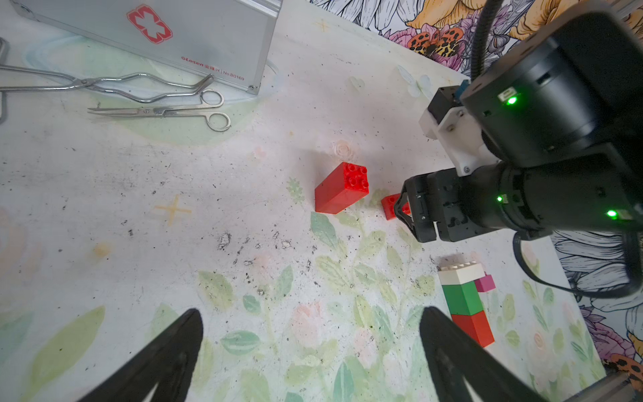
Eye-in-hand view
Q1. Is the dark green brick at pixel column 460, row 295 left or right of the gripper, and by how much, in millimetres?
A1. It's 211 mm to the right.

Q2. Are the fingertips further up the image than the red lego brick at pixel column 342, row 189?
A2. No.

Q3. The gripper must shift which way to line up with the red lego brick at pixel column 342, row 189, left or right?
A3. Right.

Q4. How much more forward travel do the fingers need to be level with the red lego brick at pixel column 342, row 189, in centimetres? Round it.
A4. Close to 16 cm.

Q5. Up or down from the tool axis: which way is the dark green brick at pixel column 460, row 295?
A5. Go down.

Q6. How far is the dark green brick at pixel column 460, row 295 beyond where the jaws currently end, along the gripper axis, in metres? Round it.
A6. Approx. 0.17 m.

